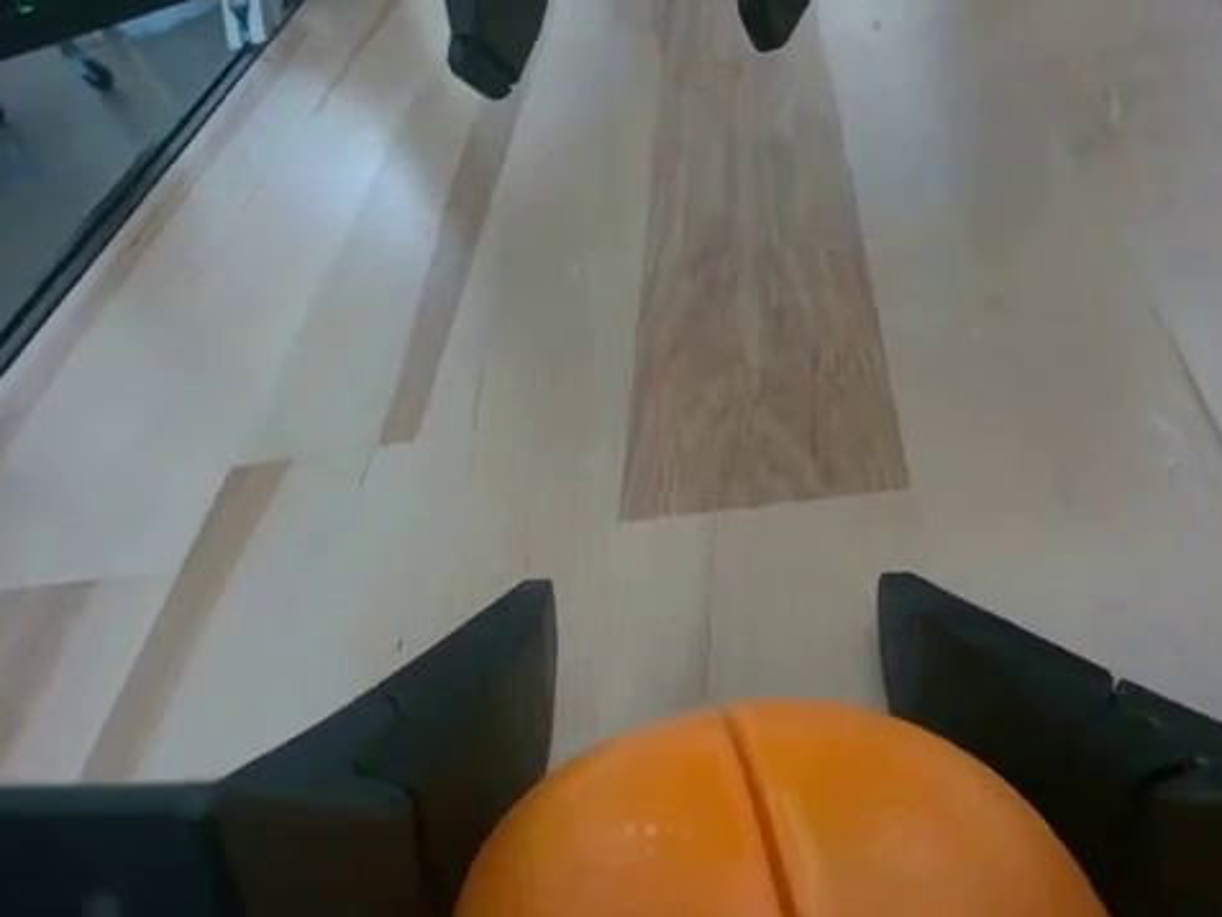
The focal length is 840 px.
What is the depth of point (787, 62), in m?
0.213
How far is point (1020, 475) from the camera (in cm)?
11.8
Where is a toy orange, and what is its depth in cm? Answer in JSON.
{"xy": [774, 810], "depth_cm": 5.9}
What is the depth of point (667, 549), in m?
0.127
